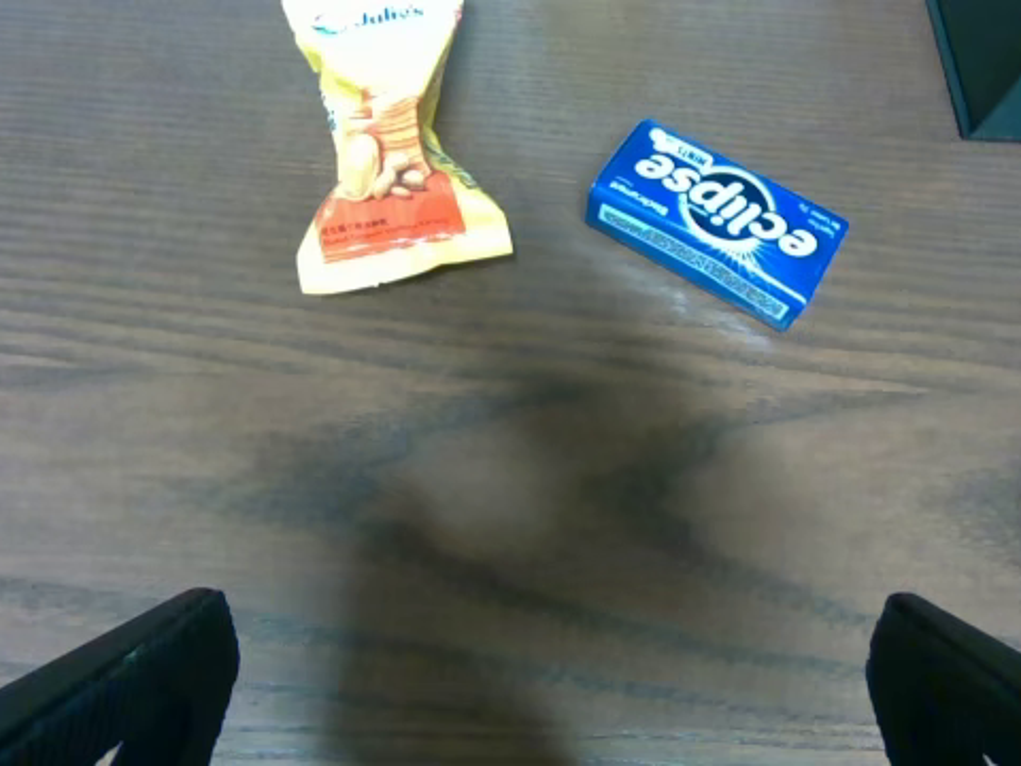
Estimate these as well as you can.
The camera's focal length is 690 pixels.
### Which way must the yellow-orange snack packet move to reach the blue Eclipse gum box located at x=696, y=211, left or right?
right

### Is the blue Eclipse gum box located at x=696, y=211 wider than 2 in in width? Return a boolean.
false

